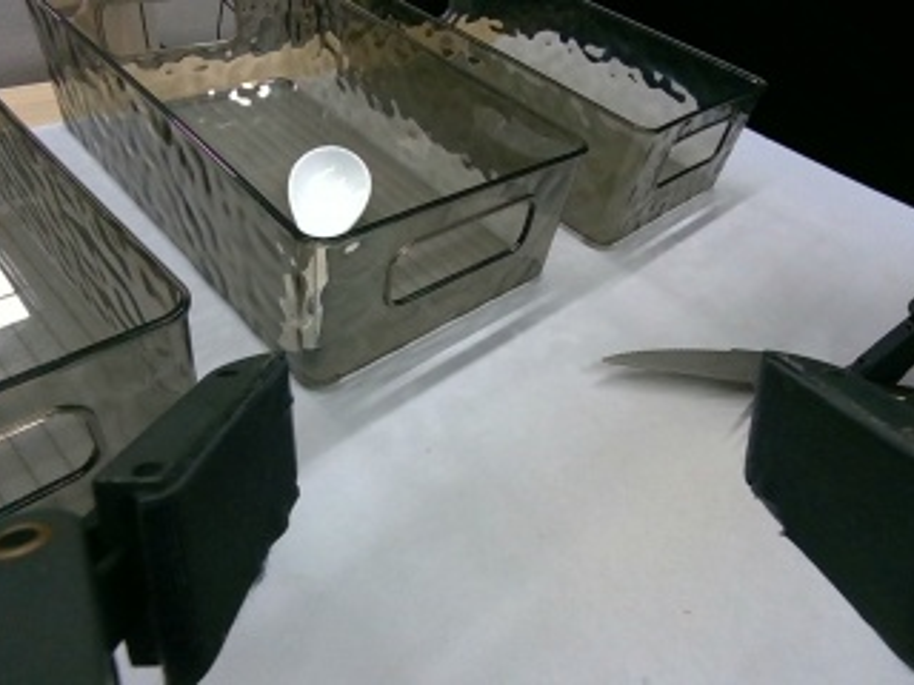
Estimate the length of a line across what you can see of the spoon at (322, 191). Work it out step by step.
Physical size ≈ 4.1 cm
Endpoints: (289, 191), (369, 191)
Apparent size = 369 − 289 = 80 px
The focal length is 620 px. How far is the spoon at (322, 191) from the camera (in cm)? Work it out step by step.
Depth = focal length × physical size / apparent size = 620 × 4.1 / 80 = 31.8 cm
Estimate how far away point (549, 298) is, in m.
0.33
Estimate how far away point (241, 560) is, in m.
0.08
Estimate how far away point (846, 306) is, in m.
0.37
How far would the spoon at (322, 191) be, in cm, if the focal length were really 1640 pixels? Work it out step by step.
Depth = focal length × physical size / apparent size = 1640 × 4.1 / 80 = 84.0 cm
